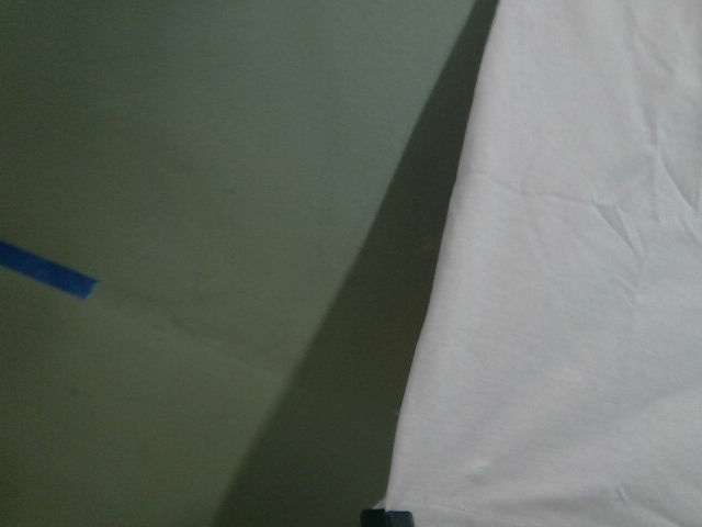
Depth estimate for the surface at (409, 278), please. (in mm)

227 millimetres

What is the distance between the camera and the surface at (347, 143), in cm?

22.5 centimetres

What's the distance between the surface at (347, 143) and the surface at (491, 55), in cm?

7.7 centimetres

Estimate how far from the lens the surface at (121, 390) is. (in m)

0.218 metres

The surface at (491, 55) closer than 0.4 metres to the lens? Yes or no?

yes

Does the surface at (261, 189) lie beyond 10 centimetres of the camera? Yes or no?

yes

